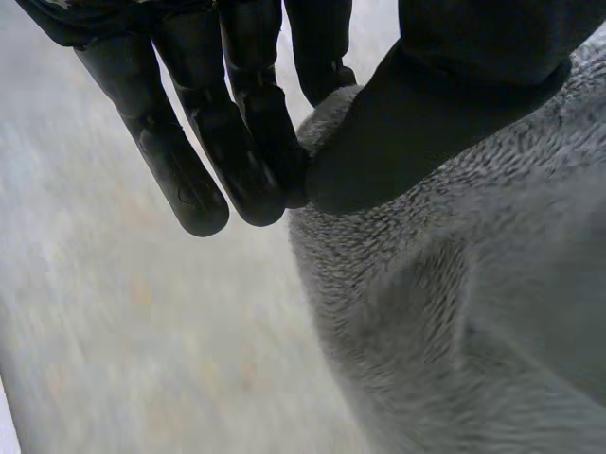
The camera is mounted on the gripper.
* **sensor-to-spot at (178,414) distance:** 21.2 in.
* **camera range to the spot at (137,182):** 25.7 in.
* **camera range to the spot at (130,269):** 24.1 in.
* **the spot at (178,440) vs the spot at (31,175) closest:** The spot at (178,440).
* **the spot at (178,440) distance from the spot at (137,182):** 16.6 in.
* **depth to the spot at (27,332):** 22.8 in.
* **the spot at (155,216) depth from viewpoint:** 24.9 in.
